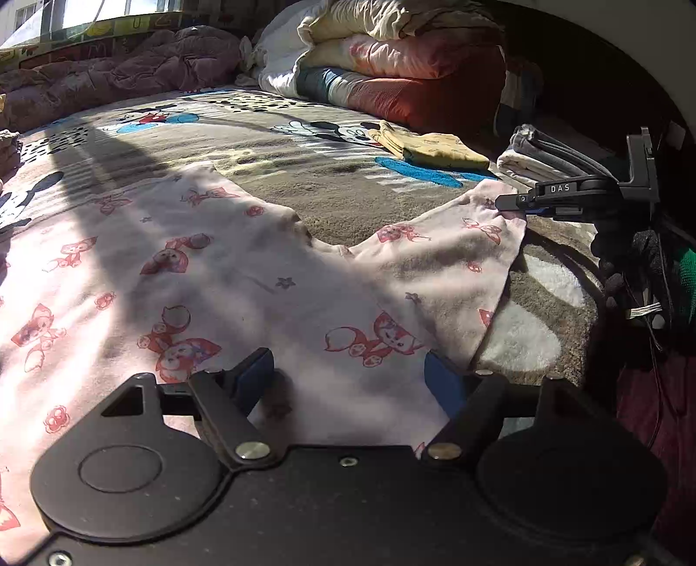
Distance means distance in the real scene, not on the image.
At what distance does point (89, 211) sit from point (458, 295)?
32.8 cm

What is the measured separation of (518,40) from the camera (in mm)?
722

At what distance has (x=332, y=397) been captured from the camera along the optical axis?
5.62 inches

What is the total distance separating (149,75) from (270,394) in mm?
1442

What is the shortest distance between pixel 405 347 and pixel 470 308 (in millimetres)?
64

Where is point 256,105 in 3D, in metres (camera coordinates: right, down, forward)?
(-0.235, -0.442, 0.710)

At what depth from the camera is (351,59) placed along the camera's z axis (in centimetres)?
73.7

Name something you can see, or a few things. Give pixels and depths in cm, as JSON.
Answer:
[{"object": "purple duvet", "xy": [122, 65], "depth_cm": 87.8}, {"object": "cartoon-mouse blanket", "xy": [330, 191], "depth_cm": 32.3}]

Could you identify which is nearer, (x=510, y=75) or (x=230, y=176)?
(x=230, y=176)

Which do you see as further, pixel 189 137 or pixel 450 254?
pixel 189 137

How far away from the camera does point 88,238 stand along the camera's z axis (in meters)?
0.195

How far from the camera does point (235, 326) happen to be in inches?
6.45

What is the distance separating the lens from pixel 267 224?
251 mm

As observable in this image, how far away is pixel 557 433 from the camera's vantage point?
0.058 m

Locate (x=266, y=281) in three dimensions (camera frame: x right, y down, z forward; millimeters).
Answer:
(-51, 0, 197)

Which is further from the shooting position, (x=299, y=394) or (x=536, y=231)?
(x=536, y=231)

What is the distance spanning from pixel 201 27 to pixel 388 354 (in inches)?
64.28

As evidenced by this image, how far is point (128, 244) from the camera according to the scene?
0.652 ft
